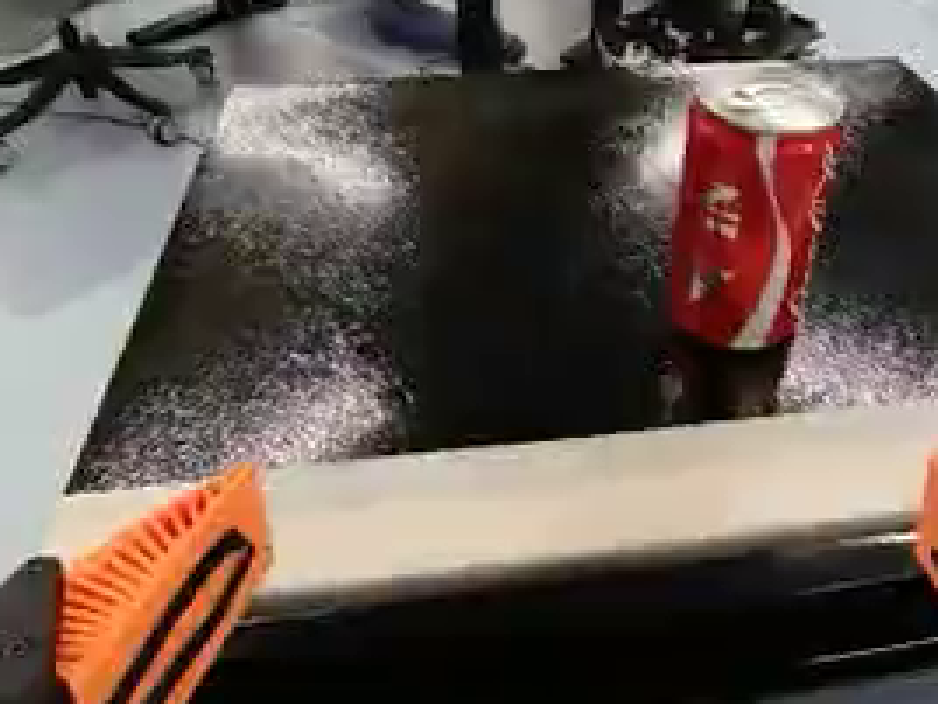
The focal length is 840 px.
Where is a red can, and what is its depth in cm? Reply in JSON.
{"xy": [757, 134], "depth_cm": 28.5}
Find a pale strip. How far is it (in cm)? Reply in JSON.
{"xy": [414, 520], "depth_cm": 27.4}
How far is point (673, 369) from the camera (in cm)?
33.8
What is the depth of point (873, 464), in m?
0.299
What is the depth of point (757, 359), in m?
0.345
